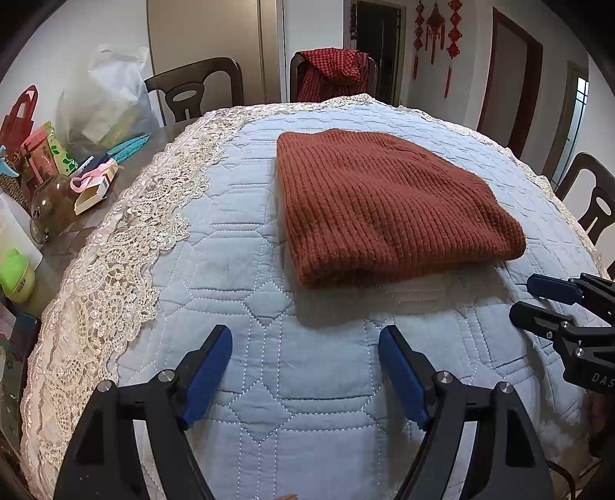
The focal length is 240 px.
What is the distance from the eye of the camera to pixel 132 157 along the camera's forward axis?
1.170 ft

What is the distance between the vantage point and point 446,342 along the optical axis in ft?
0.37

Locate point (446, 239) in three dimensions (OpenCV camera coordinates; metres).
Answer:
(0.081, -0.015, 0.117)

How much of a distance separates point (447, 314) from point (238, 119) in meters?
0.47

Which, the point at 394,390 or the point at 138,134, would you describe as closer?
the point at 394,390

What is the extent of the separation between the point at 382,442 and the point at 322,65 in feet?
3.67

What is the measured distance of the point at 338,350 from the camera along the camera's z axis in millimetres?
113

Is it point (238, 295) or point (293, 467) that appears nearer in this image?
point (293, 467)

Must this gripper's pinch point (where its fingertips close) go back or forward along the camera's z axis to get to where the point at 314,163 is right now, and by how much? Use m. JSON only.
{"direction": "forward", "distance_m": 0.027}

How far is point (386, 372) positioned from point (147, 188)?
0.31 metres

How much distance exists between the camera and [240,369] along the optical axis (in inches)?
4.18

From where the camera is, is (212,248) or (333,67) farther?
(333,67)

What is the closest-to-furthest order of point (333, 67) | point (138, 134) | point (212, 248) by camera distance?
point (212, 248) → point (138, 134) → point (333, 67)

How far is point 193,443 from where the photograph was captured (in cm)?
7.9

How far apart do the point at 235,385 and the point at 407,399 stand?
3.06 inches

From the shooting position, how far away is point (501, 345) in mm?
105

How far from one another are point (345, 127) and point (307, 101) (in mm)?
732

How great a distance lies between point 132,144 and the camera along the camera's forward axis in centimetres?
41.1

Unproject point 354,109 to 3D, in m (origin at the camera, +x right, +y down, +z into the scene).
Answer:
(0.106, -0.329, 0.415)

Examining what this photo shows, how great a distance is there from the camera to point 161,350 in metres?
0.11

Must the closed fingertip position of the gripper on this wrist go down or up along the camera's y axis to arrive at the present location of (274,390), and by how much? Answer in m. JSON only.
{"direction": "down", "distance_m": 0.024}

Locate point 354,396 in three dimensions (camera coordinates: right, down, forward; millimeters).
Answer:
(24, 62, 97)

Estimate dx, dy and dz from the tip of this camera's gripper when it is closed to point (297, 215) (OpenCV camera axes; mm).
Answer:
(-4, -63, 3)

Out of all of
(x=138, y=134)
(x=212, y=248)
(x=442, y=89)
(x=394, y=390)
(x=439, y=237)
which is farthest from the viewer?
(x=442, y=89)

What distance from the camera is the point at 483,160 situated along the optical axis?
0.984 ft

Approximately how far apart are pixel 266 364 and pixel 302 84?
43.52 inches

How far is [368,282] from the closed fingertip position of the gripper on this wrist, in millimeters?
47
